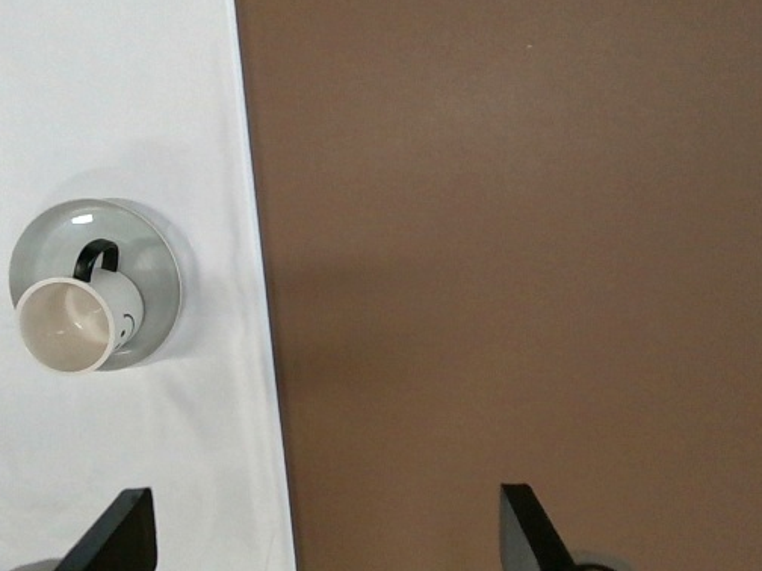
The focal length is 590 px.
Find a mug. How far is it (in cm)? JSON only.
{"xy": [79, 317], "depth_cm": 62.4}
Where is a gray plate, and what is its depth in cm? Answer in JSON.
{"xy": [52, 242], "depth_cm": 61.4}
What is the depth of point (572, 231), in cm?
59.5
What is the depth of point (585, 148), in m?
0.581
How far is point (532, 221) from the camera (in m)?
0.596
